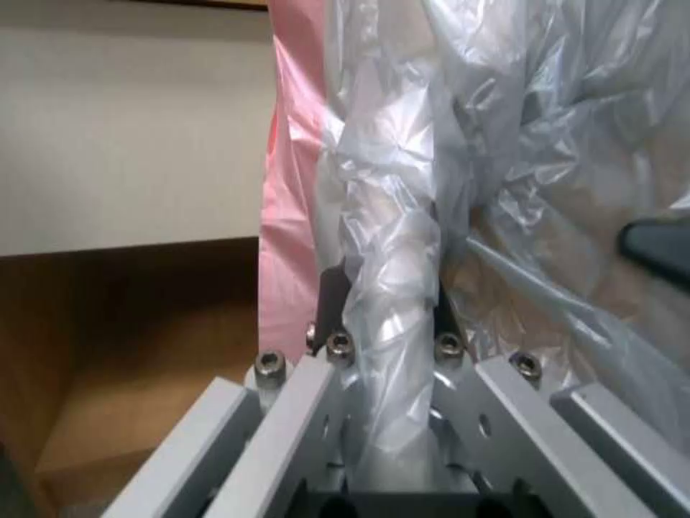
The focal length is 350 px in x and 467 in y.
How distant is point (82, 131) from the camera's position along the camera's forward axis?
0.24m

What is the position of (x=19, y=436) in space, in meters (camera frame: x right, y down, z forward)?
(-0.345, 0.144, 0.368)

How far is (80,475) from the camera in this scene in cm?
40.1

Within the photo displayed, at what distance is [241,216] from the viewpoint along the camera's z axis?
30.5 centimetres

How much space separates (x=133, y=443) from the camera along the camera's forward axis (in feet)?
1.36

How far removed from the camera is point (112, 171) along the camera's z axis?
26.0 centimetres

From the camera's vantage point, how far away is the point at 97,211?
0.879ft

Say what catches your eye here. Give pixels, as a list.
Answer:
- bag [387, 216]

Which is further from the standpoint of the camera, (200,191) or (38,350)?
(38,350)

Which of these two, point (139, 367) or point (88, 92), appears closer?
point (88, 92)

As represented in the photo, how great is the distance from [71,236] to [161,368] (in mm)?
264

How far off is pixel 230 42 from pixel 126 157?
100 millimetres

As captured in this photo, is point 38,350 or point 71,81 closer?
point 71,81

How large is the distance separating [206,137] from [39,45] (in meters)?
0.10

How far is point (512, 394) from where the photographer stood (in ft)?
0.25

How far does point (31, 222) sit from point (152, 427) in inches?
9.62

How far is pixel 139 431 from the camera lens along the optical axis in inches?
16.72

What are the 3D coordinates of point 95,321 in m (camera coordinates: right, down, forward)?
(-0.389, 0.077, 0.542)
